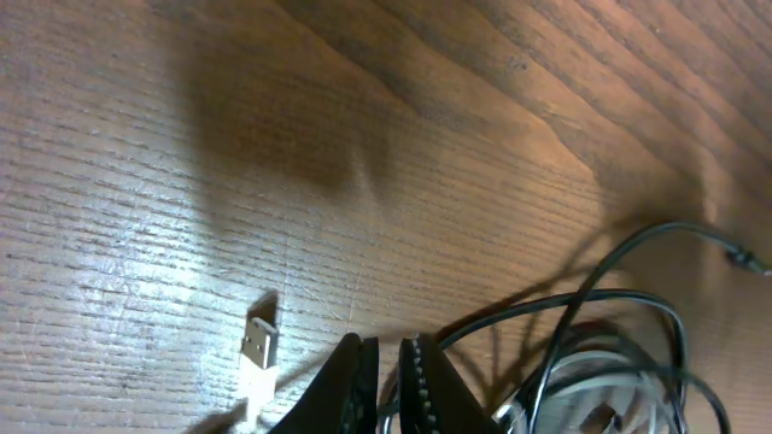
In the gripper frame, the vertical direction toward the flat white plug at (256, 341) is down.
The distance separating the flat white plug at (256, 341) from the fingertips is 5.9 cm.
